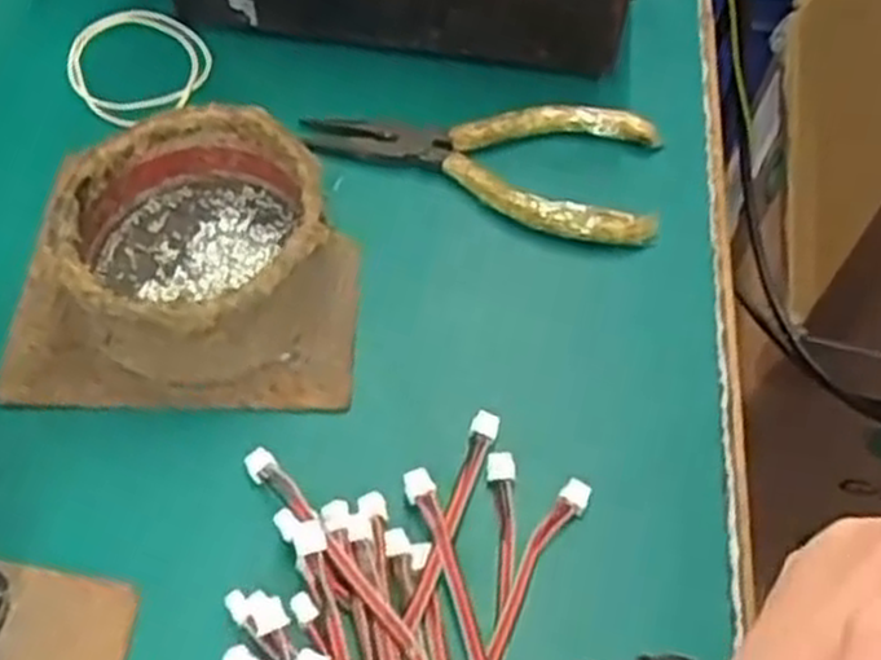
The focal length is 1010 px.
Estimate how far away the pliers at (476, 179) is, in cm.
37.0
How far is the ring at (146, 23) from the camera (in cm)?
40.5
